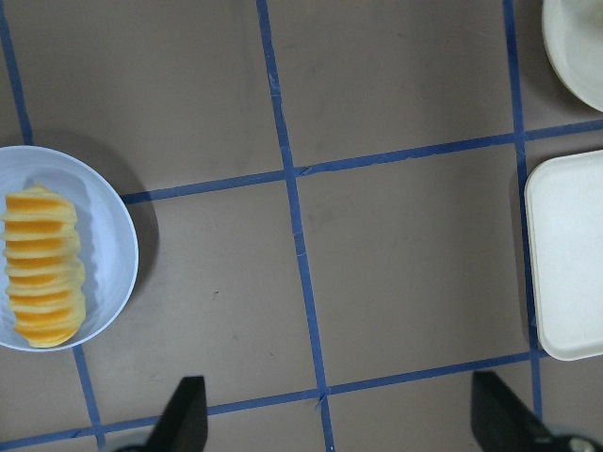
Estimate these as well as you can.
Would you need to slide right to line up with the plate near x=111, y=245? no
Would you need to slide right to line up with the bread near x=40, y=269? no
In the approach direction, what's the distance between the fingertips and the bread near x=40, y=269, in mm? 238
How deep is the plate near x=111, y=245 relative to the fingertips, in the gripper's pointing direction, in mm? 284
